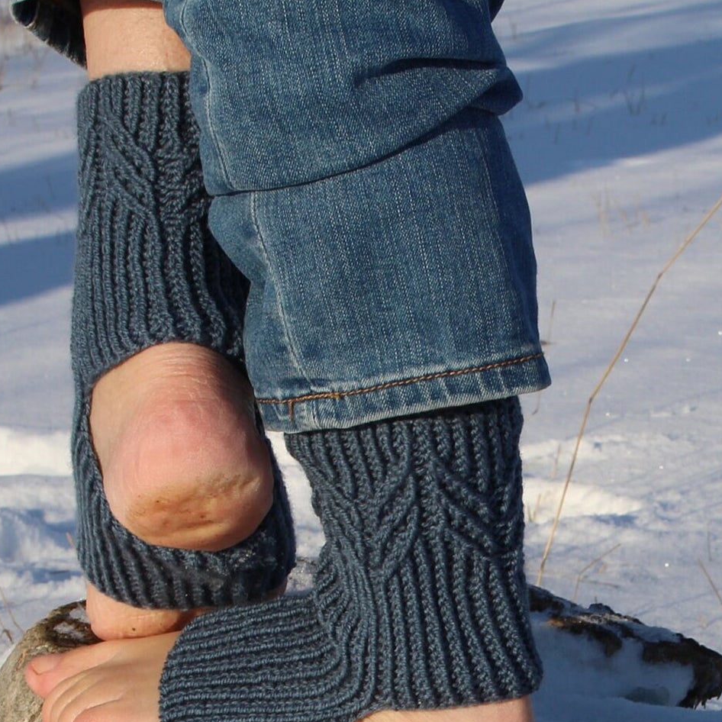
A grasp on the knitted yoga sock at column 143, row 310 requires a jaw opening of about 7.4 cm.
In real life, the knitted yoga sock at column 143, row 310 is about 22.9 cm long.
